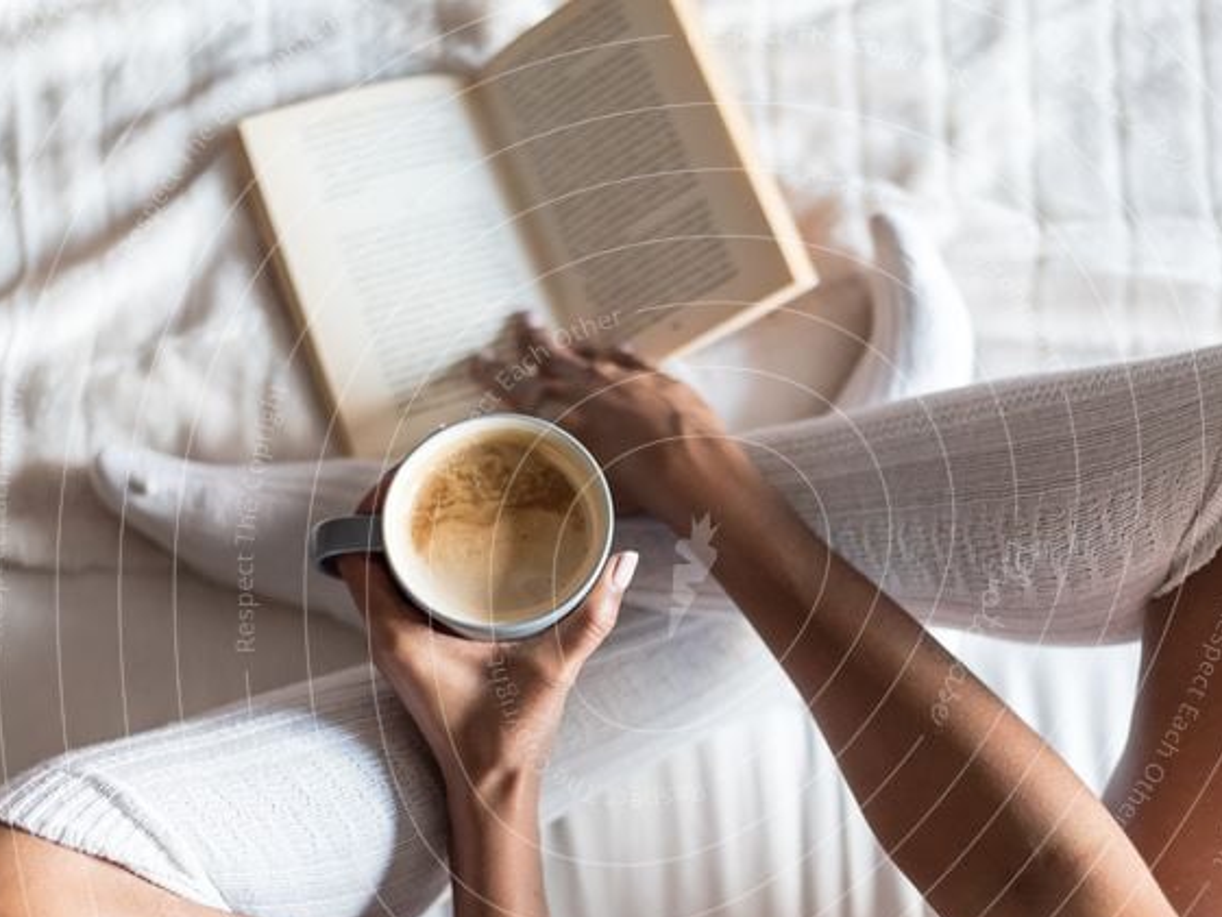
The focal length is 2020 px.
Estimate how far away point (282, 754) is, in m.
0.84
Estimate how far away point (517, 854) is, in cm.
84.8
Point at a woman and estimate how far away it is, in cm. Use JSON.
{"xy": [839, 580], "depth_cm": 86.5}
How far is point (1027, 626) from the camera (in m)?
0.88
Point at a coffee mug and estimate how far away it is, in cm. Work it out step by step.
Pixel: (486, 526)
Endpoints: (310, 547), (611, 510)
Span in pixels = √((611 - 310)² + (547 - 510)²) = 303 px
Actual span ≈ 12.3 cm
Depth = focal length · actual span / span in pixels = 2020 · 12.3 / 303 = 82.0 cm
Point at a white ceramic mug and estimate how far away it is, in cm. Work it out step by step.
Pixel: (406, 504)
Endpoints: (310, 547), (611, 506)
Span in pixels = √((611 - 310)² + (547 - 506)²) = 304 px
Actual span ≈ 12.3 cm
Depth = focal length · actual span / span in pixels = 2020 · 12.3 / 304 = 81.7 cm
